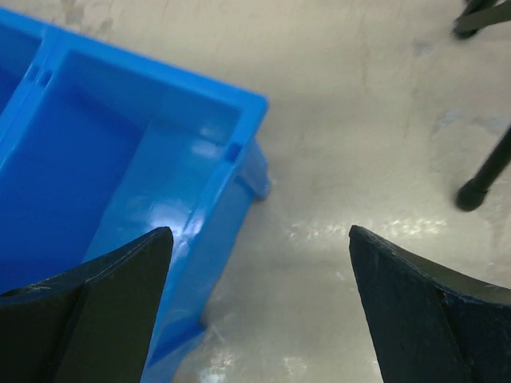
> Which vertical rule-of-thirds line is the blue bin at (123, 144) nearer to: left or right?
left
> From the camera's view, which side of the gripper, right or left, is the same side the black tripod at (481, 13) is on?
right
